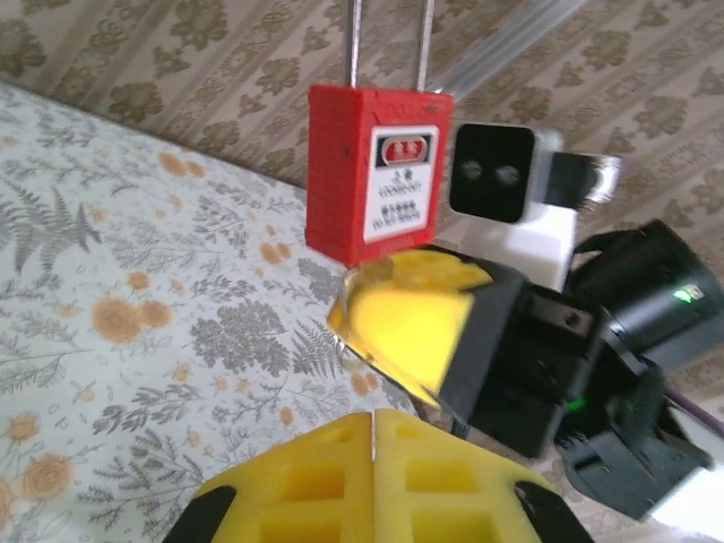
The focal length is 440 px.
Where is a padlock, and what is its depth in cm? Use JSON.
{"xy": [378, 140], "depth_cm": 10.9}
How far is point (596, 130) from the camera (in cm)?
70.7
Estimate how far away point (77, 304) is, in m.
0.383
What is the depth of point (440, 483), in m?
0.073
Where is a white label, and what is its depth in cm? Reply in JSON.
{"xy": [403, 152], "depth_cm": 11.6}
